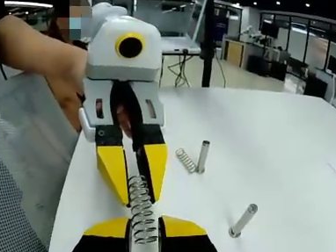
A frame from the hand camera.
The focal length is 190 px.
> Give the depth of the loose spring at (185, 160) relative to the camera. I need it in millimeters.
Approx. 313 millimeters.
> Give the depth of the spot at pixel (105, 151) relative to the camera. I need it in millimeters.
Approx. 141 millimeters.
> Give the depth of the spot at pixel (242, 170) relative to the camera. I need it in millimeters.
Approx. 306 millimeters.
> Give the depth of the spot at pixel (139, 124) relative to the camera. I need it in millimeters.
Approx. 175 millimeters.
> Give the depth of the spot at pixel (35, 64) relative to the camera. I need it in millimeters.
Approx. 231 millimeters.
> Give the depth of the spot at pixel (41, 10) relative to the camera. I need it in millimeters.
Approx. 3840 millimeters.
